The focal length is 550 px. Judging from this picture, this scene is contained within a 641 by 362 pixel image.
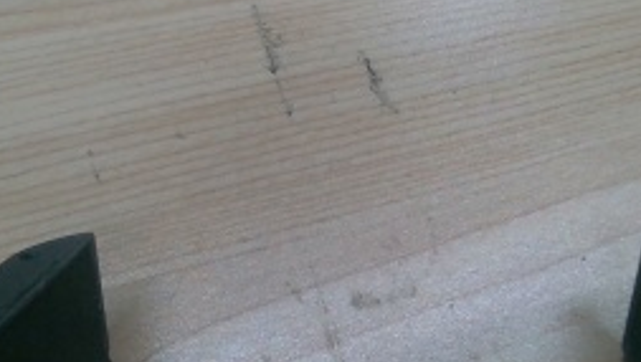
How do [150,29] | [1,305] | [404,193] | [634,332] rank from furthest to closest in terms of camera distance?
[150,29] → [404,193] → [634,332] → [1,305]

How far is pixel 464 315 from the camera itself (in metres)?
0.099

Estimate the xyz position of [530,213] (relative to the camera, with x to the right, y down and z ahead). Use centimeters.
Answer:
(4.2, 0.7, 11.0)

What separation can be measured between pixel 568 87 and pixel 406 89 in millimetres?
37

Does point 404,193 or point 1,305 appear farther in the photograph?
point 404,193

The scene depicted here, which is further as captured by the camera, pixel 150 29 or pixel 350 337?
pixel 150 29

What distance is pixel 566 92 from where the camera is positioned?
0.126 metres

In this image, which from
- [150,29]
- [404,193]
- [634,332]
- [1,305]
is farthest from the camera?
[150,29]

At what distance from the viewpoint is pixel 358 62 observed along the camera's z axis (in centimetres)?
13.0

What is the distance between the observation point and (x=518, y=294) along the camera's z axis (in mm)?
102

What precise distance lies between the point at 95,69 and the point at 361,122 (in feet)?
0.206

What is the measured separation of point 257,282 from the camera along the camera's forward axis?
102 millimetres

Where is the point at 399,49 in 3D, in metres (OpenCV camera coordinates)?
(0.018, -0.031, 0.132)

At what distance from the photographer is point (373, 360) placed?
0.095m

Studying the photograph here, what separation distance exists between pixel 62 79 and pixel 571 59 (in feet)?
0.387

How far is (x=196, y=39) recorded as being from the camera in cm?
13.3

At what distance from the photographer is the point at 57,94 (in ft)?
0.406

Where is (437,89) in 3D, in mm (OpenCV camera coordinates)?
(26, -20, 126)

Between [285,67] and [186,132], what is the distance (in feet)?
0.091

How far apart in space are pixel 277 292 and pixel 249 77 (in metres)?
0.052

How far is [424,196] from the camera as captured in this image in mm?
112

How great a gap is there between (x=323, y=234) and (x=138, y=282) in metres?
0.036

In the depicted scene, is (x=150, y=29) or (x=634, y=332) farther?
(x=150, y=29)
